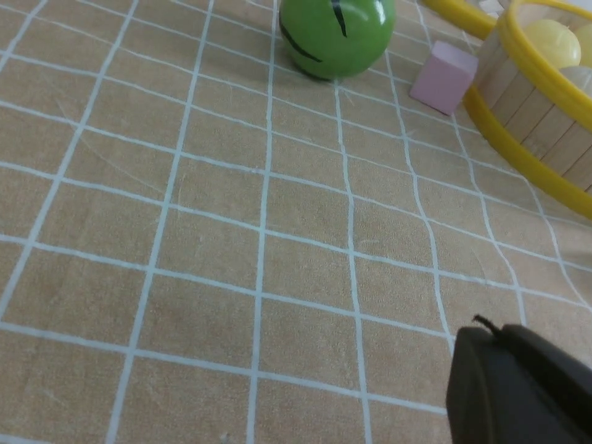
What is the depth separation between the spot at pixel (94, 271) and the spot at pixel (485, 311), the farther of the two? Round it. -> 7 centimeters
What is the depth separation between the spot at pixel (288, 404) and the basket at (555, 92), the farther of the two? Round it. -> 16 centimeters
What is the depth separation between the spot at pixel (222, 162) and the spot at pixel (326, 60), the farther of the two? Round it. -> 7 centimeters
